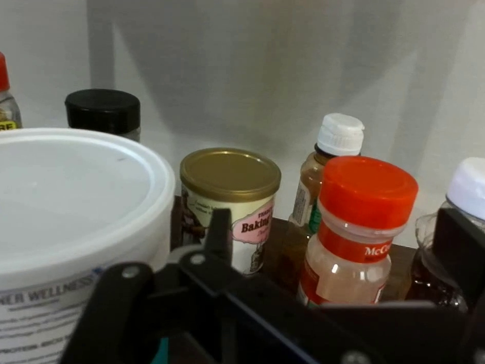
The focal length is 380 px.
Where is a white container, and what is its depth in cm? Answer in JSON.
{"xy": [53, 196], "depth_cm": 14.0}
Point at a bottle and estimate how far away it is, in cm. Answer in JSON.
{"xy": [367, 197], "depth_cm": 19.1}
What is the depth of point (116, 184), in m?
0.153
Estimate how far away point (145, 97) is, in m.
0.492
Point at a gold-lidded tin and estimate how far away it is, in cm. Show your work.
Location: (229, 176)
Edges: (182, 198), (271, 217)
Size in pixels = sqrt((271 - 182)**2 + (217 - 198)**2) = 91 px
Actual size ~ 6.2 cm
Depth = focal length * actual size / size in pixels = 380 * 6.2 / 91 = 25.9 cm
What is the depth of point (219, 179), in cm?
24.5
